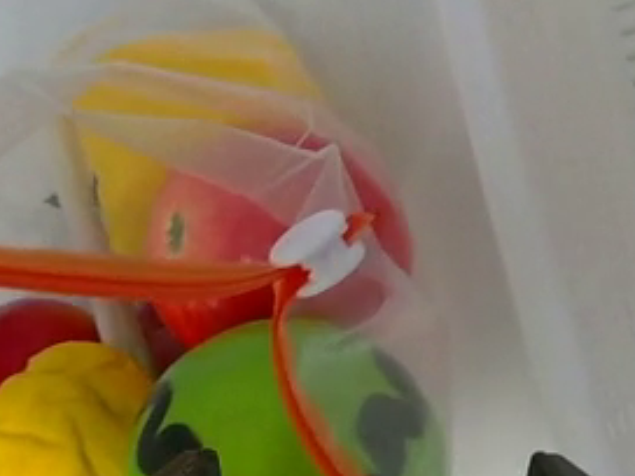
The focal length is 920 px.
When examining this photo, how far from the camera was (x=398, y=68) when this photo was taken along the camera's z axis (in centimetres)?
36.3

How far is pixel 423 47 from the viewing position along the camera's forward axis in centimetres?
36.1

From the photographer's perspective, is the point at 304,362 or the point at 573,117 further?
the point at 573,117

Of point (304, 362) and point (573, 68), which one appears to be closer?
point (304, 362)

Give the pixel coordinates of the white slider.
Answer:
[316,246]

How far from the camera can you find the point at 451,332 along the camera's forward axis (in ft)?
1.151

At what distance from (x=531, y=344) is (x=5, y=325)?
191 mm

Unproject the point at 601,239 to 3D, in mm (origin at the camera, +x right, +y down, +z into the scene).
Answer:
(105, 1, 336)

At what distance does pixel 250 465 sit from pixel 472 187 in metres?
0.182

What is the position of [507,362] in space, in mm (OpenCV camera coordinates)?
(73, 48, 344)

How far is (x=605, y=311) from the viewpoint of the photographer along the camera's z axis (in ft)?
1.095

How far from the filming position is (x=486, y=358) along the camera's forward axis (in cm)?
34.7

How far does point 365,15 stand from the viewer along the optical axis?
368 millimetres

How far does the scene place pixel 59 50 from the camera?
40.9 cm

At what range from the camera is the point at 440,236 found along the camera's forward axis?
355 millimetres

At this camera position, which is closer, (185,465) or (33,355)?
(185,465)

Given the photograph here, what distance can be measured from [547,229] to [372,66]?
0.093 metres

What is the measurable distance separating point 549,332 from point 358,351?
0.440 ft
